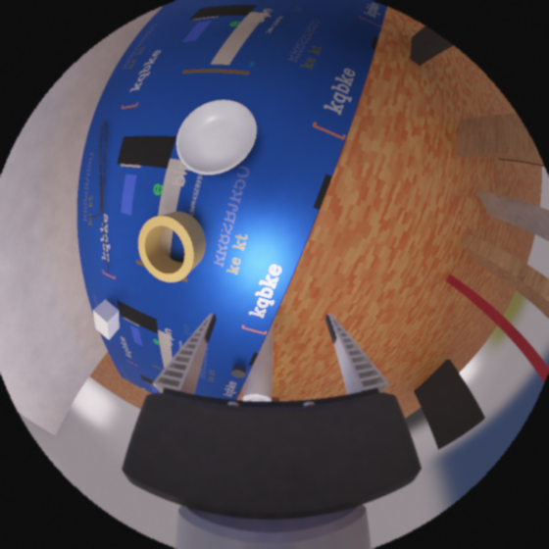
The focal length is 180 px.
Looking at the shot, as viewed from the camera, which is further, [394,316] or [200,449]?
[394,316]

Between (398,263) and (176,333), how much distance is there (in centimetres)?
115.4

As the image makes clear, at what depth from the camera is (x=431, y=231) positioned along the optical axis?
82.6 centimetres

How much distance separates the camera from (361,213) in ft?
2.677

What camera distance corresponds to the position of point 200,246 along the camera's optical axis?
10.03 inches

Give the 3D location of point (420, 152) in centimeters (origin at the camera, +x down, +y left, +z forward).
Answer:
(-70.0, -83.5, 62.6)

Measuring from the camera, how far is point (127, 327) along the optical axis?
375 millimetres

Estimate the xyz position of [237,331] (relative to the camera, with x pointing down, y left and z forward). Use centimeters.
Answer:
(11.8, 7.6, 35.4)

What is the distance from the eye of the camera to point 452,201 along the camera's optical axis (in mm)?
719

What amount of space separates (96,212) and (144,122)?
0.216 metres

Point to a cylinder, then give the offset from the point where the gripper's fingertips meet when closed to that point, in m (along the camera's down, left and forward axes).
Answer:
(238, 371), offset (0.196, 0.083, 0.242)

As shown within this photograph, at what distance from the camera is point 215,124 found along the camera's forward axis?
0.191 m

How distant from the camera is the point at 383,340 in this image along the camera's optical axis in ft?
3.969

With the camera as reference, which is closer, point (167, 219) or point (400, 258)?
point (167, 219)

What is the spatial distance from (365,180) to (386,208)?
0.633 ft

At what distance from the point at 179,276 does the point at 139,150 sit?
242mm

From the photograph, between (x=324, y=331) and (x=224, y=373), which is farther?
(x=324, y=331)

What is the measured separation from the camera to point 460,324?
3.933 feet

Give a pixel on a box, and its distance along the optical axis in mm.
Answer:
(106, 319), 304 mm

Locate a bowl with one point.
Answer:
(216, 136)
